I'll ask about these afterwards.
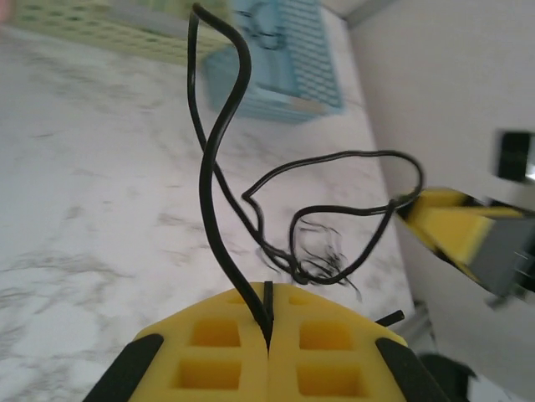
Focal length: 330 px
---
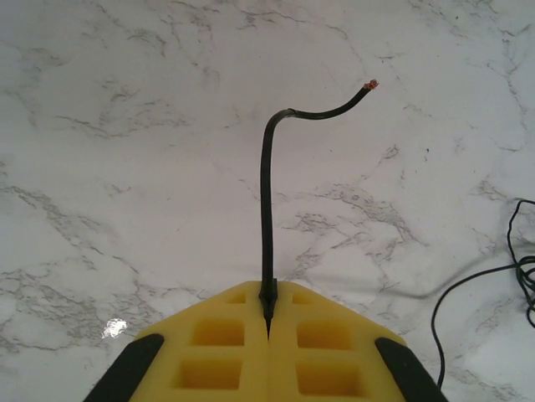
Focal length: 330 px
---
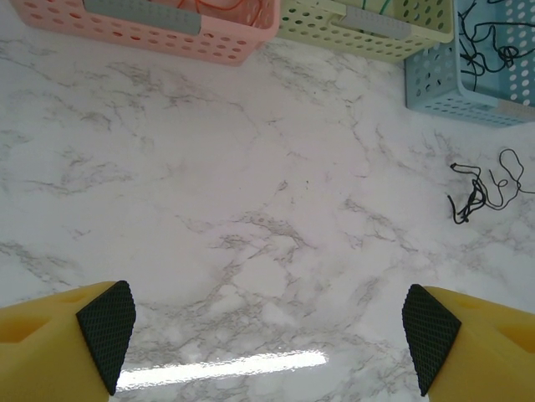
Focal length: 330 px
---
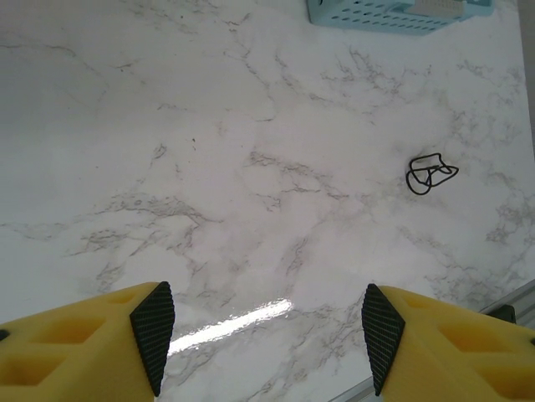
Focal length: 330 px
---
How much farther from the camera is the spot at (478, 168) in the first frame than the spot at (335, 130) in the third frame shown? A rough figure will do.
29 cm.
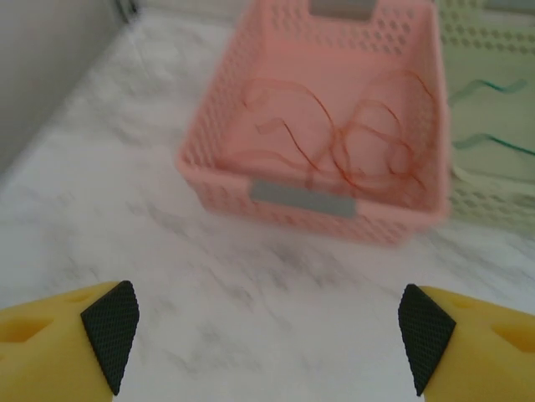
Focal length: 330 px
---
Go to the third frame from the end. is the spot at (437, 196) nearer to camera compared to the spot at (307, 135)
Nope.
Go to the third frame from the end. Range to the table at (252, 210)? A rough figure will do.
34 cm.
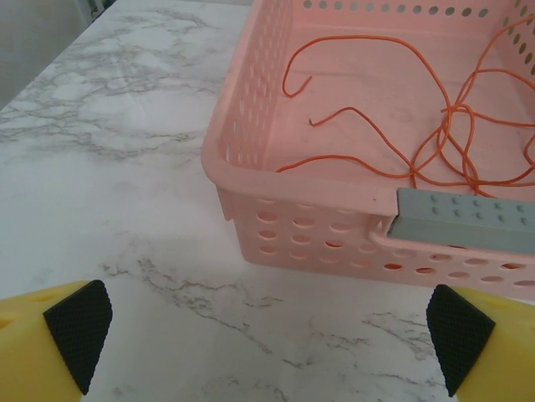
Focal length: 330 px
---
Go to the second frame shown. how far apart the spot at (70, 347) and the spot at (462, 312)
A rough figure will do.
29 cm.
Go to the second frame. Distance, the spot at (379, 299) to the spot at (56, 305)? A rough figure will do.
23 cm.
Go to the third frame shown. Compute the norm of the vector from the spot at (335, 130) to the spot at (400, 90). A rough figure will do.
12 cm.
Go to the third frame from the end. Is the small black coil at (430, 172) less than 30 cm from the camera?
Nope.
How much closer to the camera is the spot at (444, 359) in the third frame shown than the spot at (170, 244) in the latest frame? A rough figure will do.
11 cm.
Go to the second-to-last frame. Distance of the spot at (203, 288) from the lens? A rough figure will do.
29 cm.
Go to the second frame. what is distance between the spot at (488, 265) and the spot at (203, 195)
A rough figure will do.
24 cm.
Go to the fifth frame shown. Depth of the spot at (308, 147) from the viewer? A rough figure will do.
36 cm.
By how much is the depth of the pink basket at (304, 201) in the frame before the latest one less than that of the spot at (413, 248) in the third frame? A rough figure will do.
17 cm.
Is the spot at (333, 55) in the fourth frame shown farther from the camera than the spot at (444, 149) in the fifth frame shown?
Yep.
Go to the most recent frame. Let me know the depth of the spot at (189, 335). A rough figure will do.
15 cm.
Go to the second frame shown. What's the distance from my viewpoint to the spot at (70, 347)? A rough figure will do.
21 cm.
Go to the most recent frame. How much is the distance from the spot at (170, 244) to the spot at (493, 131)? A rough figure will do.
23 cm.
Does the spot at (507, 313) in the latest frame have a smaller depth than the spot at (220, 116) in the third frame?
Yep.
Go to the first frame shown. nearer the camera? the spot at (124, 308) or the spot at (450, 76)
The spot at (124, 308).
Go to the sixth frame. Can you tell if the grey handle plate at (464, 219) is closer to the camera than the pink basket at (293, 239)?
Yep.
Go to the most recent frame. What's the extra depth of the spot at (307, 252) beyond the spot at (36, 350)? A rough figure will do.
8 cm.
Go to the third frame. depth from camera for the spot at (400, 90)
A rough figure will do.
43 cm.
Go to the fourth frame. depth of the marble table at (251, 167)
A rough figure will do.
30 cm.
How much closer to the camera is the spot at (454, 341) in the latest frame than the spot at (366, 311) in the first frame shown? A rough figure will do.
49 cm.
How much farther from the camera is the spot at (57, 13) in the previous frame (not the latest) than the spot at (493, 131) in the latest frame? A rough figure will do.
20 cm.
